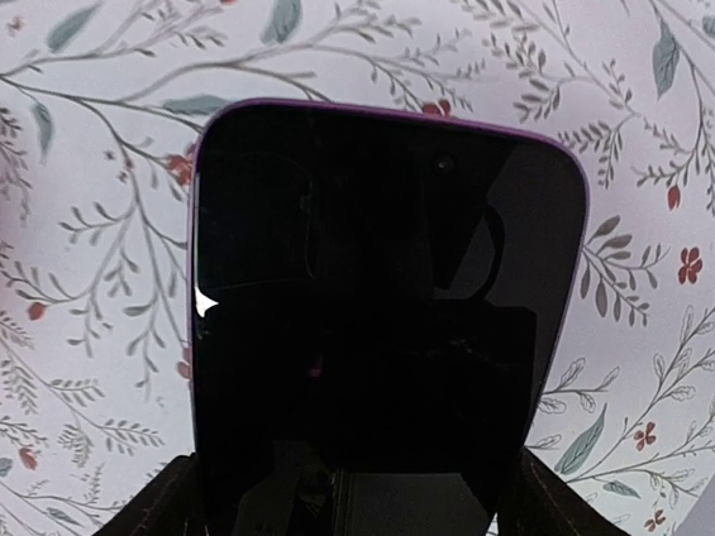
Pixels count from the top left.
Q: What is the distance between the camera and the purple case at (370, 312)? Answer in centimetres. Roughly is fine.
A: 7 centimetres
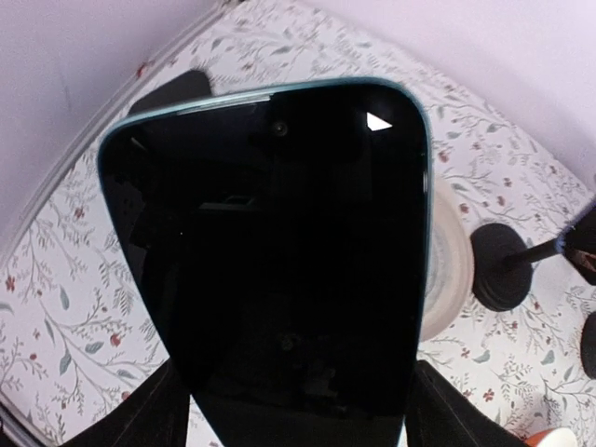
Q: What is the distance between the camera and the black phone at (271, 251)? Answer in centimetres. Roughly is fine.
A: 7 centimetres
